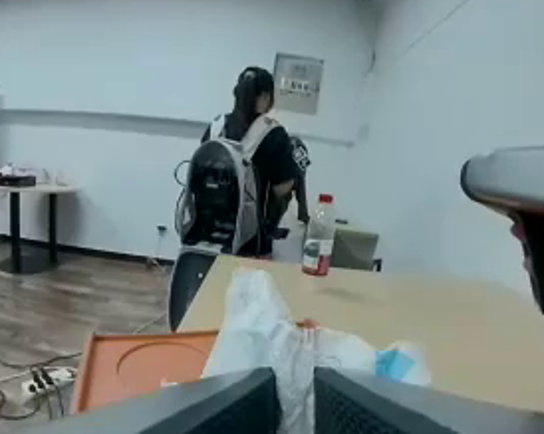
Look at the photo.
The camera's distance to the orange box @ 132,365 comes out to 0.7 feet.
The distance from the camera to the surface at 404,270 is 5.7 feet.
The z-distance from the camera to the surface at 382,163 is 7.2 feet.
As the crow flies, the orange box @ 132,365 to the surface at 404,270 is 5.8 feet.
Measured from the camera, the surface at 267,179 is 4.4 feet away.
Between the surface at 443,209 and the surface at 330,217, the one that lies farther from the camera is the surface at 443,209.
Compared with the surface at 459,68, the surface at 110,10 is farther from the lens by 3.7 feet.
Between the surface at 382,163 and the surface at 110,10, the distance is 9.7 feet.
